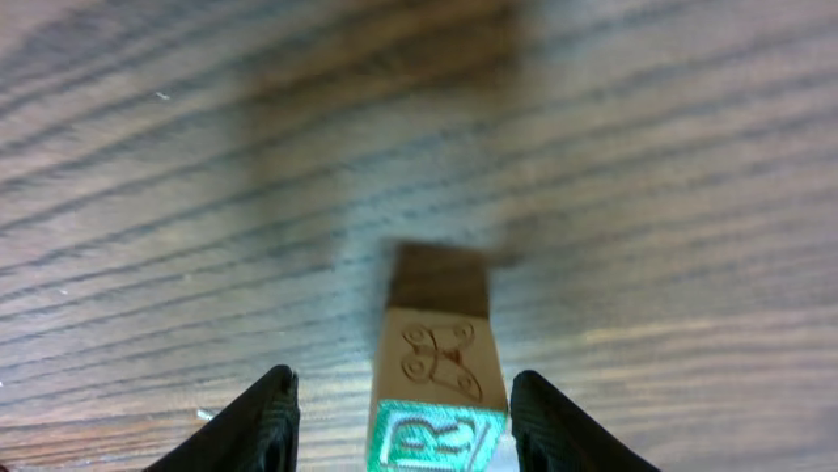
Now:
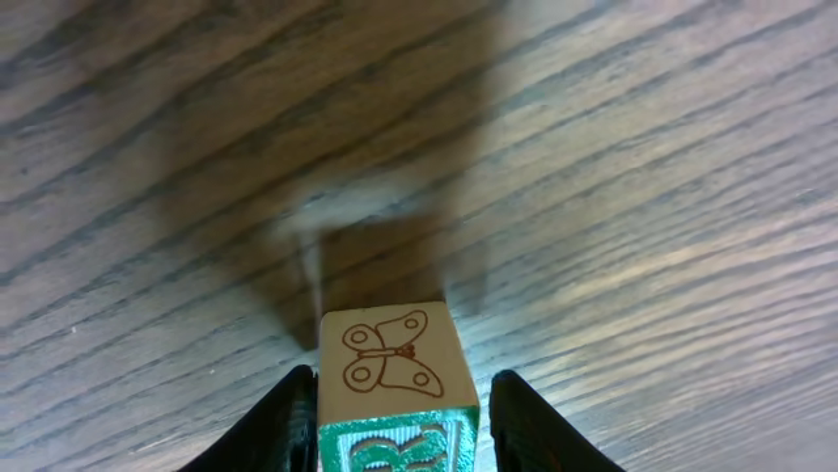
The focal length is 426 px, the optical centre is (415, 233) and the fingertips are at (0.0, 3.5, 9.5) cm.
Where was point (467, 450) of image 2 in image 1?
[488, 447]
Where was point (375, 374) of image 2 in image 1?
[427, 368]
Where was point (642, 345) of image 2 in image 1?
[647, 394]
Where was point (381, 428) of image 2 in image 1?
[425, 413]
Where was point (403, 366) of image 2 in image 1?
[451, 368]
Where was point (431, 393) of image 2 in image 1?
[472, 396]
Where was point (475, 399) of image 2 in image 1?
[506, 407]
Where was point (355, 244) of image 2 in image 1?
[429, 257]
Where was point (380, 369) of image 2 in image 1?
[431, 365]
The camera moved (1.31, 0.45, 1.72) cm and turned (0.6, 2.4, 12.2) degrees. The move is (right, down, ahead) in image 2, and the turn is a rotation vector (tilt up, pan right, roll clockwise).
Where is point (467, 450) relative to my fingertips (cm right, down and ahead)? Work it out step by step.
Same point in image 1: (488, 447)
Lens distortion: small
Without the rotation = (488, 447) rotated by (-0.6, -2.4, -12.2) degrees = (514, 432)
Disparity in x = 514 - 467 = 47 px
Pixels from centre = 514 - 415 = 99 px
Depth = (focal length * move right - pixels from centre * move ahead) / disparity = (426 * 1.31 - 99 * 1.72) / 47 = (558.06 - 170.28) / 47 = 387.78 / 47 = 8.3 cm
Right of the camera = (x - centre x) * depth / focal length = (467 - 415) * 8.3 / 426 = 1.0 cm
Down from the camera = (y - centre y) * depth / focal length = (450 - 233) * 8.3 / 426 = 4.2 cm
From the fingertips = (right, down, depth) - fingertips = (1.0, 4.2, 8.3) - (0.0, 3.5, 9.5) = (1.0, 0.7, -1.2) cm
Is that point where the fingertips would close? yes
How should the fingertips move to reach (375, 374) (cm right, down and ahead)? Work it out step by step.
Same point in image 1: (427, 368)
Lens distortion: small
Without the rotation = (427, 368) rotated by (-0.6, -2.4, -12.2) degrees = (438, 369)
Disparity in x = 438 - 375 = 63 px
Pixels from centre = 438 - 415 = 23 px
Depth = (focal length * move right - pixels from centre * move ahead) / disparity = (426 * 1.31 - 23 * 1.72) / 63 = (558.06 - 39.56) / 63 = 518.5 / 63 = 8.2 cm
Right of the camera = (x - centre x) * depth / focal length = (375 - 415) * 8.2 / 426 = -0.8 cm
Down from the camera = (y - centre y) * depth / focal length = (374 - 233) * 8.2 / 426 = 2.7 cm
From the fingertips = (right, down, depth) - fingertips = (-0.8, 2.7, 8.2) - (0.0, 3.5, 9.5) = (-0.8, -0.8, -1.3) cm
Is that point where the fingertips would close? maybe
